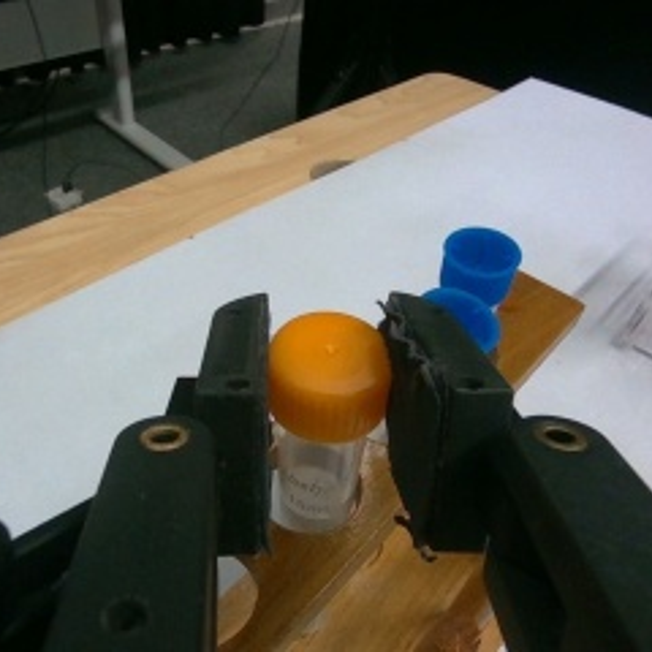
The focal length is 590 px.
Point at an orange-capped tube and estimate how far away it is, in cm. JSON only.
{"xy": [330, 373], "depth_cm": 8.7}
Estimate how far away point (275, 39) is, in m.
2.415
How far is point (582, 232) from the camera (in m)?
0.359
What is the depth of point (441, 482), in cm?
7.6
